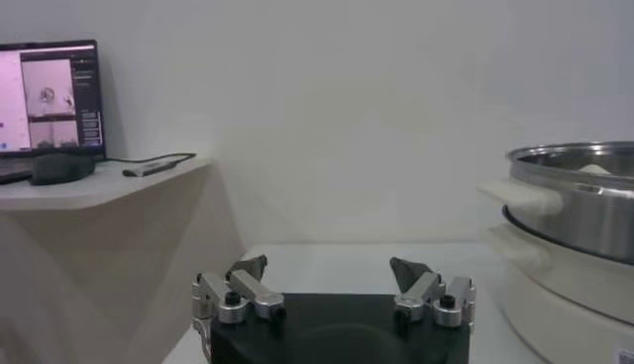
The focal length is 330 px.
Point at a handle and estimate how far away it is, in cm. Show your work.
Position in the image: (536, 200)
Edge pixels: (480, 186), (561, 207)
Apparent span = sqrt((561 - 480)^2 + (207 - 186)^2) = 84 px
True span: about 8.6 cm
Distance = focal length * true span / apparent span = 330 * 8.6 / 84 = 33.8 cm
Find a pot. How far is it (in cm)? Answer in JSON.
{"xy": [567, 194], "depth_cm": 31.3}
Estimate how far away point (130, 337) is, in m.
0.845
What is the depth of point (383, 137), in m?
0.663
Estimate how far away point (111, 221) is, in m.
0.781
